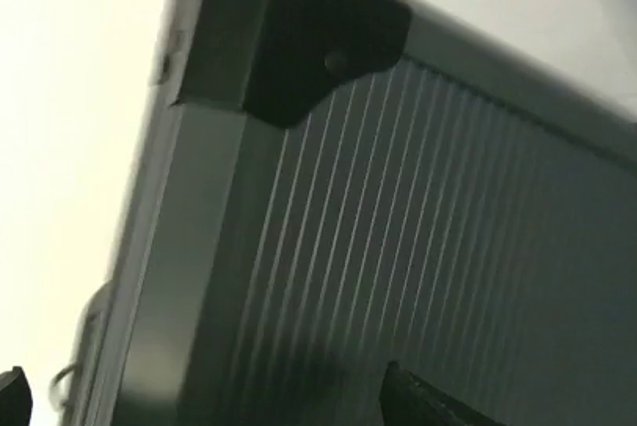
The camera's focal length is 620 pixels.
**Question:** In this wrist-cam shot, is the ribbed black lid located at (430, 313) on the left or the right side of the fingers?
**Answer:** Right.

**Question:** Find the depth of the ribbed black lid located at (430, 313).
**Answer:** Approximately 16.3 centimetres.

